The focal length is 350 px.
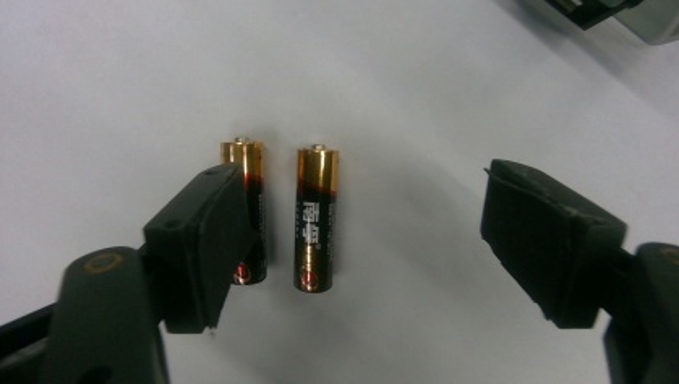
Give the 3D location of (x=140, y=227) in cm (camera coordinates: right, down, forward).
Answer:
(-7.5, 1.3, 13.1)

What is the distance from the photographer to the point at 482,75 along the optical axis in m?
0.12

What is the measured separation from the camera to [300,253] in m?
0.12

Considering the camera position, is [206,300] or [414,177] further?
[414,177]

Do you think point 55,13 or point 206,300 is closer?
point 206,300

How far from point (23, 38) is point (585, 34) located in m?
0.19

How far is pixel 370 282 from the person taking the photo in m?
0.13

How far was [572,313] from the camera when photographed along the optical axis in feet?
0.23

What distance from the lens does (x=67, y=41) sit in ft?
0.39

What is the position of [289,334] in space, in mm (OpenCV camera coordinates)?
(-20, 56, 138)

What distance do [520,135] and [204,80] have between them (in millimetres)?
112

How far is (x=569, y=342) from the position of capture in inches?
5.36

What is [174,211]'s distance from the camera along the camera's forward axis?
0.236 feet

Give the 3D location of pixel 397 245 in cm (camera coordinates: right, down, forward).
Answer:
(2.2, 2.0, 13.1)

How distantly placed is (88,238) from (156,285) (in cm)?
8.8

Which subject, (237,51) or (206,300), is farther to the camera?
(237,51)

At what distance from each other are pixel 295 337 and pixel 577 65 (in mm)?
142

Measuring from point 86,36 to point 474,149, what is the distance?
14.0cm

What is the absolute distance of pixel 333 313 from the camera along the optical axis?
0.445ft

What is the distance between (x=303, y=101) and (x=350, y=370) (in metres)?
0.10

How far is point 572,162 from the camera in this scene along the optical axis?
0.12m
